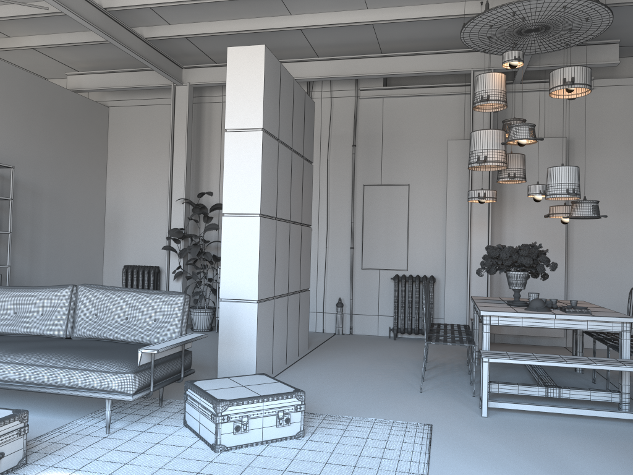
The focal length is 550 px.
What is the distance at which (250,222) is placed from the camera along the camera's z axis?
5.23 meters

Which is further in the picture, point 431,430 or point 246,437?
point 431,430

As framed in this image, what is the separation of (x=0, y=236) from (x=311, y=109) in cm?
455

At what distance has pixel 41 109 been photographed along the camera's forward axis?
8.14 m

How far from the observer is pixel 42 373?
3.74 meters

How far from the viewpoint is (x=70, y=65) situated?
9296 millimetres

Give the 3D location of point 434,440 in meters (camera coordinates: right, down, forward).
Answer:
(0.81, 1.39, 3.75)

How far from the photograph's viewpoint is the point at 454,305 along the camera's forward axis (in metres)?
8.10

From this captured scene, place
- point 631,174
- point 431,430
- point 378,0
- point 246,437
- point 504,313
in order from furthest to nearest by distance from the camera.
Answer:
1. point 631,174
2. point 378,0
3. point 504,313
4. point 431,430
5. point 246,437

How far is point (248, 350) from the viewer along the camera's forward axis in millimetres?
5192

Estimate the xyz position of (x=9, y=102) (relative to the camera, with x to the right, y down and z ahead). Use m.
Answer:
(-4.22, -1.85, 7.55)

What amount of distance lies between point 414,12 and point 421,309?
4.22 metres

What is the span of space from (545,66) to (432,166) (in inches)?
80.8

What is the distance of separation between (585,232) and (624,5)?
10.1 ft

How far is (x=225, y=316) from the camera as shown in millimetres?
5257

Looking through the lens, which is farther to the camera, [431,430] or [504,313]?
[504,313]

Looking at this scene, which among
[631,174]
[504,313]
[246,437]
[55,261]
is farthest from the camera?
[55,261]

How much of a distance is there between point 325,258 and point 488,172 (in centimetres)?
278

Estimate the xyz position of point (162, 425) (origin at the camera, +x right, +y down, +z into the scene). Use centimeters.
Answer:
(-110, 134, 391)

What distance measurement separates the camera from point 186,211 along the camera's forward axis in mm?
8618

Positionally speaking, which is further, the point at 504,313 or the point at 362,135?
the point at 362,135

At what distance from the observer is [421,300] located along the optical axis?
8.39 metres

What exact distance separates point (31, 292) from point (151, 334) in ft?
3.86
